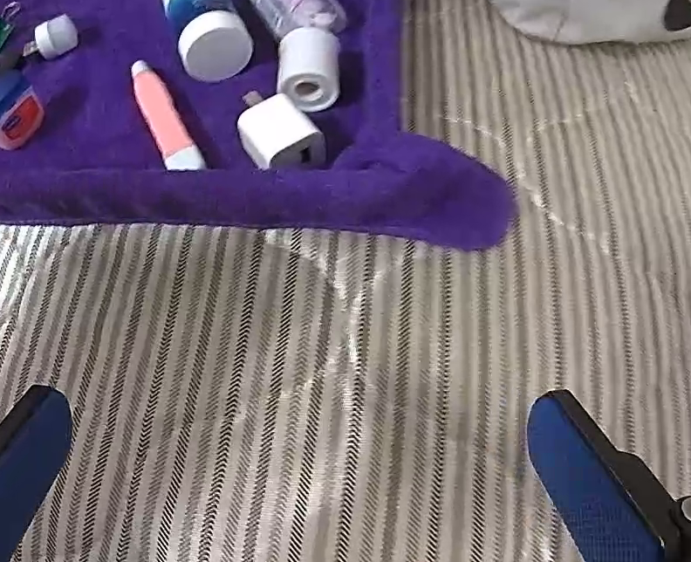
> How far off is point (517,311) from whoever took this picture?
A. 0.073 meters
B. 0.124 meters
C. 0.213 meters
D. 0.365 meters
C
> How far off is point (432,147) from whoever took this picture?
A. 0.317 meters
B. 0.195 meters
B
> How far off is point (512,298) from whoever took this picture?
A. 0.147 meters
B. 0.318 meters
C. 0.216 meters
C
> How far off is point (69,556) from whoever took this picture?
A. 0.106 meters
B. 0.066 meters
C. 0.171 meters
C
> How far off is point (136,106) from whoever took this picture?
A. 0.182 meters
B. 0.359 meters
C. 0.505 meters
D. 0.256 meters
D
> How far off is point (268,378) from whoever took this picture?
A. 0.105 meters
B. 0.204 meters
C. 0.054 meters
B
